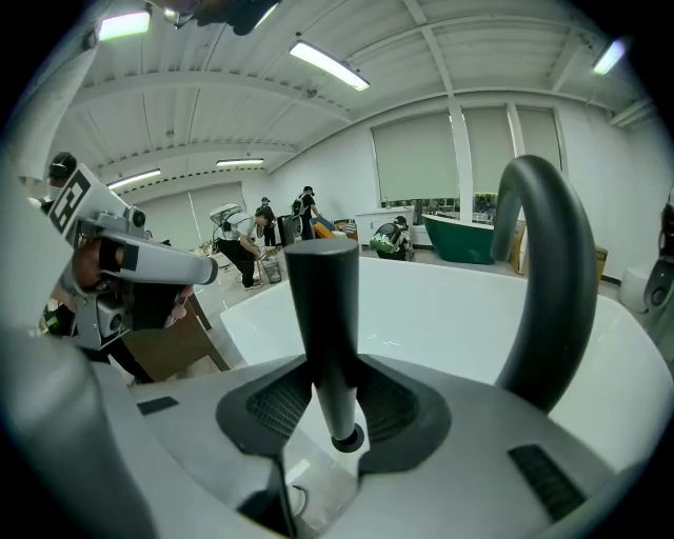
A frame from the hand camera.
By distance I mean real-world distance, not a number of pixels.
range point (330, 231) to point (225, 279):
2.39 m
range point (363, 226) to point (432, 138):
2.03 m
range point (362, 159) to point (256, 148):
2.41 m
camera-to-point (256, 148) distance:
2.82 m
